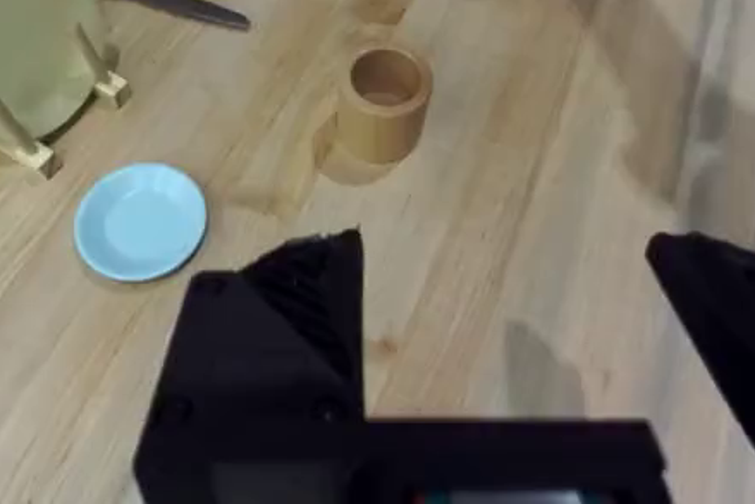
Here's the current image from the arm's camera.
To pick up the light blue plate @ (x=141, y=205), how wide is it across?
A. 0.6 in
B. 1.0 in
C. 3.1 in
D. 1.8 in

C. 3.1 in

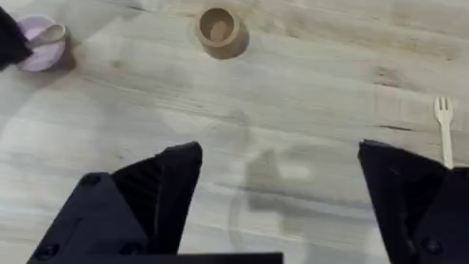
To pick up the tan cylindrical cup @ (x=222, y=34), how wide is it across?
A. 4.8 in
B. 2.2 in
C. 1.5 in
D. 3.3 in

B. 2.2 in

